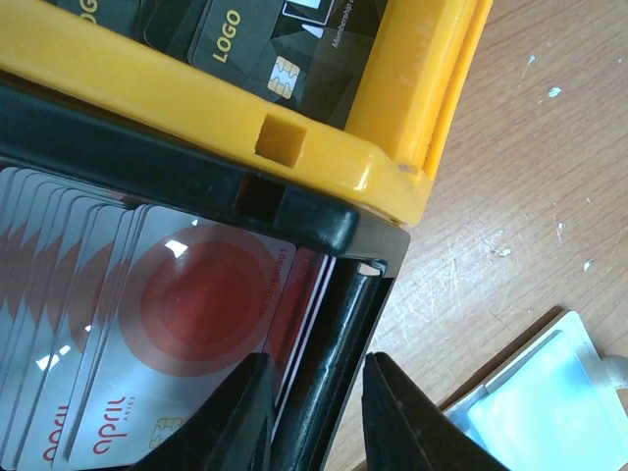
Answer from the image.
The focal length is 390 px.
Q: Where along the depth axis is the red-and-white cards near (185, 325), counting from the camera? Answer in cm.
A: 11.1 centimetres
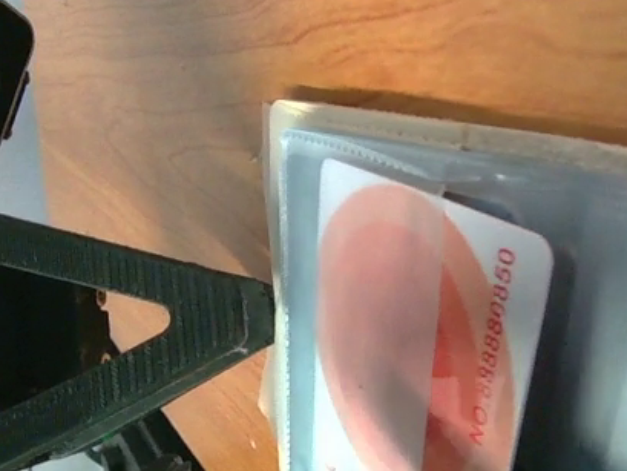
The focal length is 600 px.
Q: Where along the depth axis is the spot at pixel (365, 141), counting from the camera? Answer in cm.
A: 10.0 centimetres
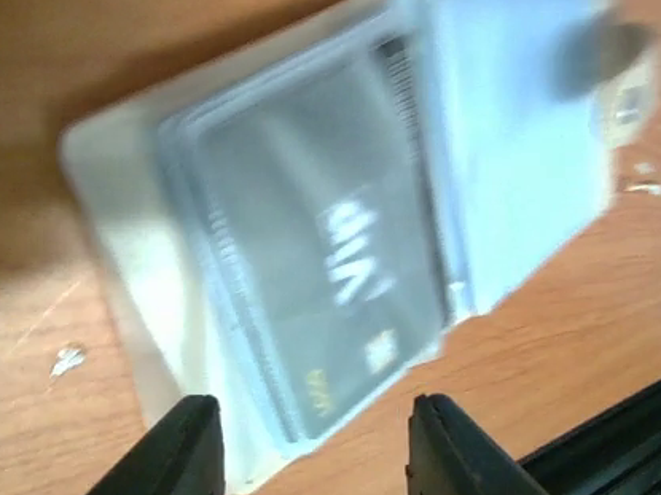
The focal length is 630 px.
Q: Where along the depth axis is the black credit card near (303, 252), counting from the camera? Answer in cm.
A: 13.6 centimetres
